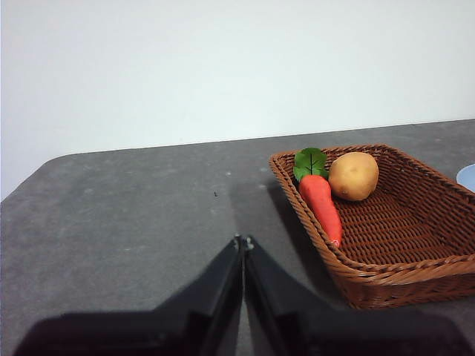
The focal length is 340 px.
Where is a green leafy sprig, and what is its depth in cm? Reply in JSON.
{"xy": [311, 160], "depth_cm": 48.4}
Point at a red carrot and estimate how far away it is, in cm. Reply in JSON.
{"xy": [320, 208], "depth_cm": 39.3}
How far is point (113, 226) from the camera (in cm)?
45.6
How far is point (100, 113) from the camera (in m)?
0.728
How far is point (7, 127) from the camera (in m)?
0.711
